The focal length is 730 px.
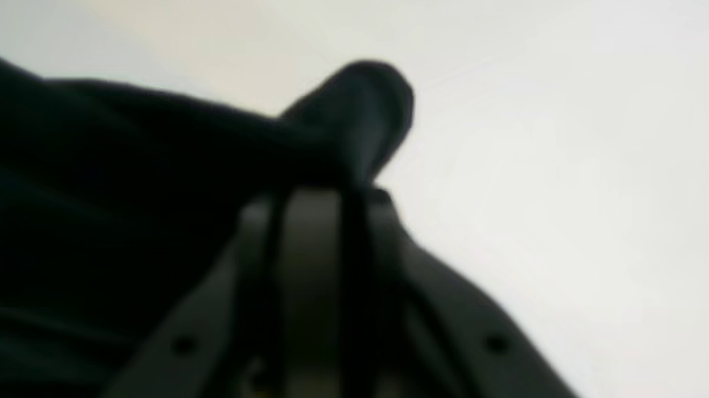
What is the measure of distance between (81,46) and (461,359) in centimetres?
52.7

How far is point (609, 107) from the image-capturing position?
60.4 cm

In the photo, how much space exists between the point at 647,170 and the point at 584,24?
0.158 meters

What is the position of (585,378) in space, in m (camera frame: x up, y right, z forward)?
(-0.186, 0.237, 0.733)

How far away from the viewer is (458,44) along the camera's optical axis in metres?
0.600

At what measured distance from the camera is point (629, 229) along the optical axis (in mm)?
694

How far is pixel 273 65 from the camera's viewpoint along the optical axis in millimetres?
626

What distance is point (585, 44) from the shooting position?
569 millimetres

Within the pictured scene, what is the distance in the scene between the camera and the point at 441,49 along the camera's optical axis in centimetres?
60.9

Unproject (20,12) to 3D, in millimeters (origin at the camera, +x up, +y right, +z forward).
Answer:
(132, -239, 530)

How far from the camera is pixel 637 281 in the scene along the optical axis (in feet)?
2.430

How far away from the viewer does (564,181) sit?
674 mm

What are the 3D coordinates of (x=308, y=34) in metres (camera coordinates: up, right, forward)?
(0.135, -0.039, 0.625)

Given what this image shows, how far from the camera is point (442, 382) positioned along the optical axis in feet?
0.261
